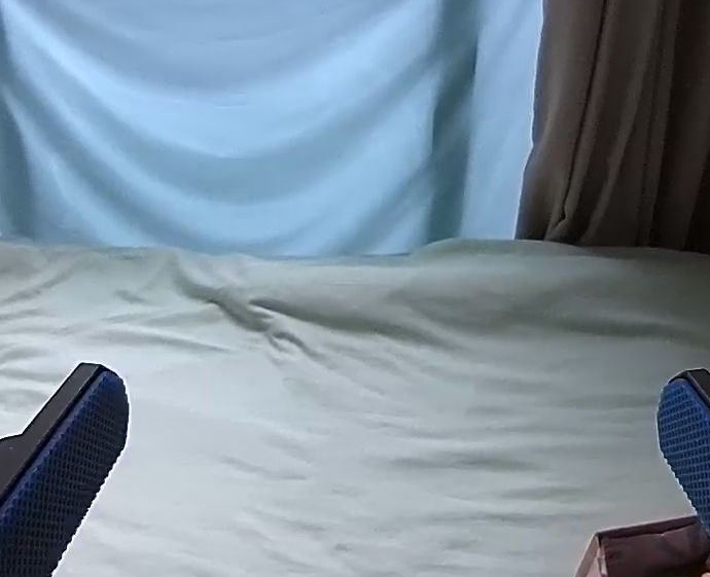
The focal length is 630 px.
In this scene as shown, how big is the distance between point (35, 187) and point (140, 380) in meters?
0.52

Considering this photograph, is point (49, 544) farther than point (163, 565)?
No

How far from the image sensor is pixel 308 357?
77.6cm

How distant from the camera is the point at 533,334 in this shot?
31.19 inches

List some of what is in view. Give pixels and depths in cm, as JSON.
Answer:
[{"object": "pale green sheet", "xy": [293, 437], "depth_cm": 68.2}]

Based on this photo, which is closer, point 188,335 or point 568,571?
point 568,571

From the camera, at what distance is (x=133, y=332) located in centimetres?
80.9

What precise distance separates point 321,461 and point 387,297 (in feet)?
0.84

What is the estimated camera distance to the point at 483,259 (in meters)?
0.89

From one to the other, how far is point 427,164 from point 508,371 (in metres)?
0.42

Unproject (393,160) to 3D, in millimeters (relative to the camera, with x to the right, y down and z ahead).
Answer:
(63, -209, 1017)

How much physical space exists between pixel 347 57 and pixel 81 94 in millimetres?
446

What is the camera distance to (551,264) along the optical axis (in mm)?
874

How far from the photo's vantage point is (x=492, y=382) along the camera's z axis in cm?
73.8

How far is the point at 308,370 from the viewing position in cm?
75.9

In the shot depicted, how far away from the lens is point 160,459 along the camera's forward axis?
2.113ft

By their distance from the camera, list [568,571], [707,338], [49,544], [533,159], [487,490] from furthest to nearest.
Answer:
1. [533,159]
2. [707,338]
3. [487,490]
4. [568,571]
5. [49,544]

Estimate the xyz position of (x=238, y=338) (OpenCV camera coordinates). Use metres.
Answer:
(-0.150, 0.066, 0.801)
